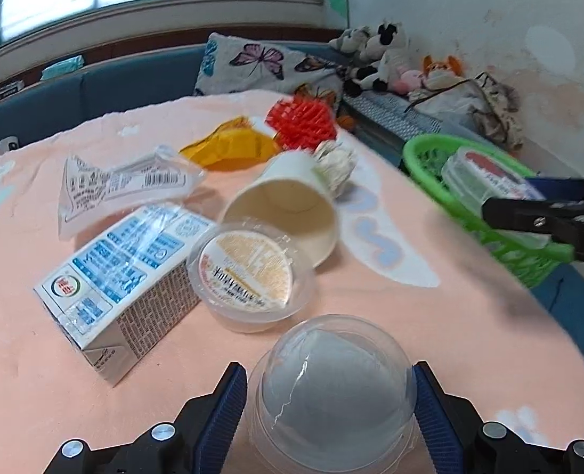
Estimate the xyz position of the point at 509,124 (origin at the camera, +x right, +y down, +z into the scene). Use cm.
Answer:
(66.0, -38.1, 82.1)

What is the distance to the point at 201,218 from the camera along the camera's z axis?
19.5 cm

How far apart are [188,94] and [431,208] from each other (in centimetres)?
115.2

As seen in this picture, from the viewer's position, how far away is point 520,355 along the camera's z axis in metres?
0.171

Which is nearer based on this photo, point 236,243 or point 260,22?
point 236,243

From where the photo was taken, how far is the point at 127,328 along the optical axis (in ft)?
0.473

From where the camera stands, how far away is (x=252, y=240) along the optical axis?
19.2cm

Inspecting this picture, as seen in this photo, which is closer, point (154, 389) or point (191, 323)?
point (154, 389)

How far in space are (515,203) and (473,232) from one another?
0.140m

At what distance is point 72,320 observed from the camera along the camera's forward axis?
130mm

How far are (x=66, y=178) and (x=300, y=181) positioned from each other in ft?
0.625

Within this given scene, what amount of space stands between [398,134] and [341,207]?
3.077 feet

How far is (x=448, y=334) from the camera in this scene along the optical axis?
0.185 metres

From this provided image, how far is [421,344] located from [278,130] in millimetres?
230

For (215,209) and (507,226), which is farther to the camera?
(215,209)

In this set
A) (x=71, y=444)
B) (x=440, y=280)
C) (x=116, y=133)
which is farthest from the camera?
(x=116, y=133)

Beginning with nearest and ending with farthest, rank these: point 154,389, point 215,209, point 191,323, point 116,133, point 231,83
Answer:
point 154,389
point 191,323
point 215,209
point 116,133
point 231,83

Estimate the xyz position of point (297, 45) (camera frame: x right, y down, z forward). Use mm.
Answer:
(3, -852, 1274)

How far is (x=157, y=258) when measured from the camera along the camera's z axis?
0.544ft

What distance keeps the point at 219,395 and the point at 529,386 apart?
0.189 meters

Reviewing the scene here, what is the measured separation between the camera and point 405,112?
3.566ft

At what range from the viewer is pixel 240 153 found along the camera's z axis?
0.318 metres

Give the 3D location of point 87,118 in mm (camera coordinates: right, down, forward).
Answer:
(-803, -490, 1047)
